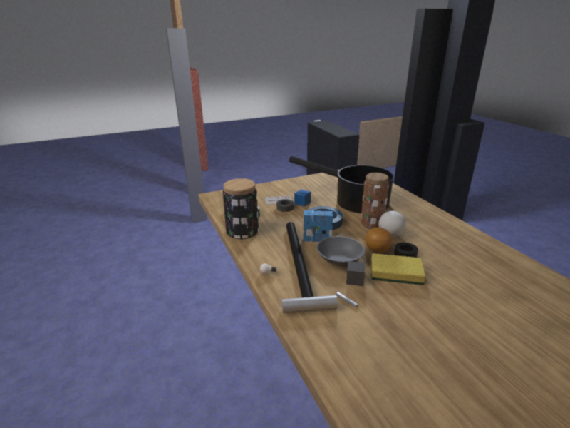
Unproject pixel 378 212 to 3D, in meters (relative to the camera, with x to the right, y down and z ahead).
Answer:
(0.254, -0.005, 1.028)

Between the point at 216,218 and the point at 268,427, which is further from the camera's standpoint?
the point at 268,427

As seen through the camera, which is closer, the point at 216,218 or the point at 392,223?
the point at 392,223

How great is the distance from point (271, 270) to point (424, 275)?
1.106ft

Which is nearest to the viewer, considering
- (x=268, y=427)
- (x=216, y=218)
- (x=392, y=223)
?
(x=392, y=223)

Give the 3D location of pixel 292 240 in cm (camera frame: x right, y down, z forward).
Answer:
(1.9, 6.8, 96.1)

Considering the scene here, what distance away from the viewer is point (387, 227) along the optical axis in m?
0.985

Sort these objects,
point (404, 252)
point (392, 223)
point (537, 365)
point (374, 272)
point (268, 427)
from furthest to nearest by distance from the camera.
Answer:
point (268, 427) > point (392, 223) > point (404, 252) > point (374, 272) > point (537, 365)

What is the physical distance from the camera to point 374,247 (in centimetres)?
92.6

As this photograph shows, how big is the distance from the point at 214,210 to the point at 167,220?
166.1 centimetres

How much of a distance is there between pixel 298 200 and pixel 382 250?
35.6cm

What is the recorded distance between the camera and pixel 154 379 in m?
1.510

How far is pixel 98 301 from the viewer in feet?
6.353

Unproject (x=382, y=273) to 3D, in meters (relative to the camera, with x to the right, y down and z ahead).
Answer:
(0.217, 0.132, 0.839)

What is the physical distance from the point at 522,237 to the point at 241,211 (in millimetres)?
2247

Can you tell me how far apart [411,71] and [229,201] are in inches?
68.45

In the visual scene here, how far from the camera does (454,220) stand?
1105 mm

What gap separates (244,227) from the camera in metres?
0.994

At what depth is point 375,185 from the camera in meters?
0.998

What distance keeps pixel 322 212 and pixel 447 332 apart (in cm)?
40.7

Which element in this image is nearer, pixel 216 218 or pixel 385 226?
pixel 385 226

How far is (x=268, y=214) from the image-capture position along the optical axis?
1.146m

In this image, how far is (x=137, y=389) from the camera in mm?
1472
